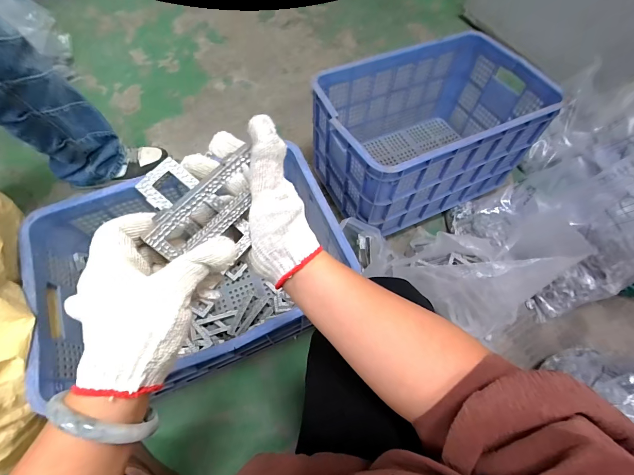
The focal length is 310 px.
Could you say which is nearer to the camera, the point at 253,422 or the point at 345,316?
the point at 345,316

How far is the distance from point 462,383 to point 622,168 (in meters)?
0.74

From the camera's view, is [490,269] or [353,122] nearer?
[490,269]

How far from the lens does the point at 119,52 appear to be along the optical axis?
3.659 ft

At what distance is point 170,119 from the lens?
3.557ft

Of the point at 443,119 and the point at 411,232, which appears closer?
the point at 411,232

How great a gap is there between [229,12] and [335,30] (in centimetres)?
42.9

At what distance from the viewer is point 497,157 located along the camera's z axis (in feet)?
2.41

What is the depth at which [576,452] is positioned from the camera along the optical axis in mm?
175

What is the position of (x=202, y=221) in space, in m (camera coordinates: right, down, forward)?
(-0.103, -0.014, 0.275)

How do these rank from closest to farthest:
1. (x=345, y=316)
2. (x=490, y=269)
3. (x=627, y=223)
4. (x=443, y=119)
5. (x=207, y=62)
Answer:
1. (x=345, y=316)
2. (x=490, y=269)
3. (x=627, y=223)
4. (x=443, y=119)
5. (x=207, y=62)

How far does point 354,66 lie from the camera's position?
761 millimetres

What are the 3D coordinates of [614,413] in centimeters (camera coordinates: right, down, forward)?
(21.3, 12.6, 22.0)

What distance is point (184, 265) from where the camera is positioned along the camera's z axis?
0.778 feet

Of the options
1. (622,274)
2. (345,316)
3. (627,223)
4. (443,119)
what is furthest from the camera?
(443,119)

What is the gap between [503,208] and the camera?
0.76 meters

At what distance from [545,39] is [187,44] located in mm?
1246

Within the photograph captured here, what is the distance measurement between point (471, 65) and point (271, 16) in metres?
0.83

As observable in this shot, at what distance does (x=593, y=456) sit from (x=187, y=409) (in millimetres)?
674

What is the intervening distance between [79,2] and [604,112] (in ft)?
6.15

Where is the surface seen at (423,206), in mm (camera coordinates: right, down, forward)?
(276, -79, 797)

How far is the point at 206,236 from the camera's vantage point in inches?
10.19

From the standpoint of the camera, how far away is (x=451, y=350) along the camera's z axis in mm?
258
